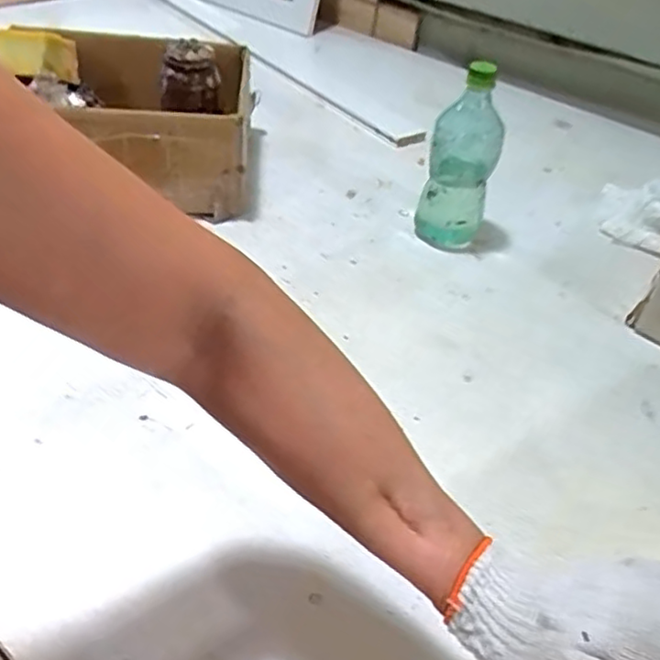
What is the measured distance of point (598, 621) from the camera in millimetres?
276

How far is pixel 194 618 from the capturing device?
0.418 metres

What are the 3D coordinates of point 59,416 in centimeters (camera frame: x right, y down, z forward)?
(-22.4, 7.2, 53.2)

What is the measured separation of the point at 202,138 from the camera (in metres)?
0.700

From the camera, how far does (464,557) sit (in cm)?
32.1

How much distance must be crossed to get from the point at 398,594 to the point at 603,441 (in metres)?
0.243

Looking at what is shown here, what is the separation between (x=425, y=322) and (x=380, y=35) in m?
1.033

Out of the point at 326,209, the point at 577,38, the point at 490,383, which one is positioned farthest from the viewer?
the point at 577,38

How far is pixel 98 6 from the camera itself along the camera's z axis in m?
1.433

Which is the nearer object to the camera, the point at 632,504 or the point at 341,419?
the point at 341,419

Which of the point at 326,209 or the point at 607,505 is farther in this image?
the point at 326,209

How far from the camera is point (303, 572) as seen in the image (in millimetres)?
451

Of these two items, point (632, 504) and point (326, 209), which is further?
point (326, 209)

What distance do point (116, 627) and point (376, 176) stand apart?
69.4 centimetres

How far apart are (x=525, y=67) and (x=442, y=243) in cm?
73.8

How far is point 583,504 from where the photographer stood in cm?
51.2

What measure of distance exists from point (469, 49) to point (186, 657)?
1.255 meters

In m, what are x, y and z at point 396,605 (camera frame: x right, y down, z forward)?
(0.045, 0.187, 0.438)

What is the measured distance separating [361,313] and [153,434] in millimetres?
264

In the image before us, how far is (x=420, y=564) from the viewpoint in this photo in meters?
0.318

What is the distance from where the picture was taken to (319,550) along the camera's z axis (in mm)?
463

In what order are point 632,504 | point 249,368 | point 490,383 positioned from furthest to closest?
point 490,383 → point 632,504 → point 249,368

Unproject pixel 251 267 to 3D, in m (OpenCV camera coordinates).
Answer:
(-0.038, -0.031, 0.317)
